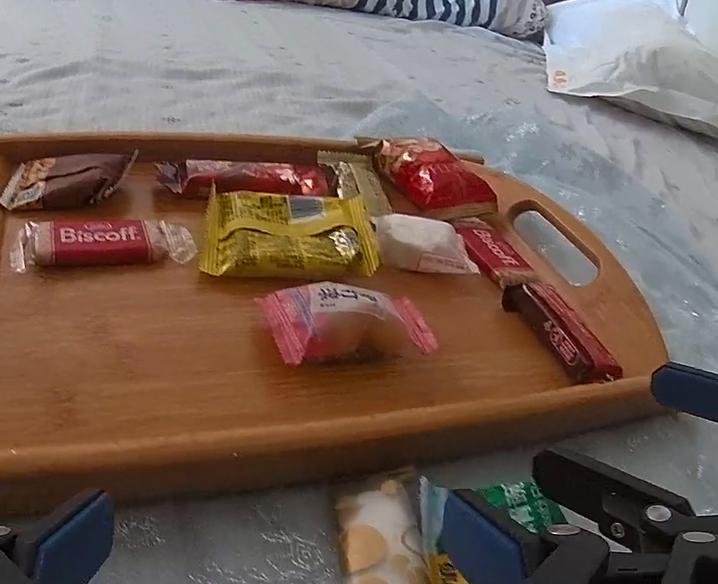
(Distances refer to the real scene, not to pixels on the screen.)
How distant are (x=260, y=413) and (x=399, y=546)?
0.075m

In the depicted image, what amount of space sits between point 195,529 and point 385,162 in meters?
0.287

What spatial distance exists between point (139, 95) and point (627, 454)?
1.477 ft

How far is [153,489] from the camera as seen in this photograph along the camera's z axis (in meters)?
0.178

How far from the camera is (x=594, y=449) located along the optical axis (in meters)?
0.261

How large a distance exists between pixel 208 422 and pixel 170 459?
3.9 cm

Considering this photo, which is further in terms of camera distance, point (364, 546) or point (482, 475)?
point (482, 475)

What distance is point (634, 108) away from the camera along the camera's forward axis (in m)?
1.020

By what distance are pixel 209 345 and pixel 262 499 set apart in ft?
0.243

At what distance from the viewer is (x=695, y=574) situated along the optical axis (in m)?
0.082

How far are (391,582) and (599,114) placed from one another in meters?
0.932

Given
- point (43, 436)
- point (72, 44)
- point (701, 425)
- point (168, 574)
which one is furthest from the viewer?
point (72, 44)

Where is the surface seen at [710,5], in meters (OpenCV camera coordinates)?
(0.911, -0.738, 1.283)

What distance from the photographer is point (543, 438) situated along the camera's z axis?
25.0 cm

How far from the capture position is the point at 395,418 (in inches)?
8.34

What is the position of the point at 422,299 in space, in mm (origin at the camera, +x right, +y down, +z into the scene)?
(32, 3, 316)

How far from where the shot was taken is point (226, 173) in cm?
34.5

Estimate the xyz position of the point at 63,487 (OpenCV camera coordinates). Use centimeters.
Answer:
(-8.7, 5.7, 16.3)

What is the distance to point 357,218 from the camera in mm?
327

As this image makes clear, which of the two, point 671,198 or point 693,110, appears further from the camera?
point 693,110

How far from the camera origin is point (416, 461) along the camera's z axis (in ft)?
0.731

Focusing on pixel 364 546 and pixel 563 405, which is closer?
pixel 364 546

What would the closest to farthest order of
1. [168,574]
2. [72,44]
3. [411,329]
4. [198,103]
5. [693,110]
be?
[168,574]
[411,329]
[198,103]
[72,44]
[693,110]
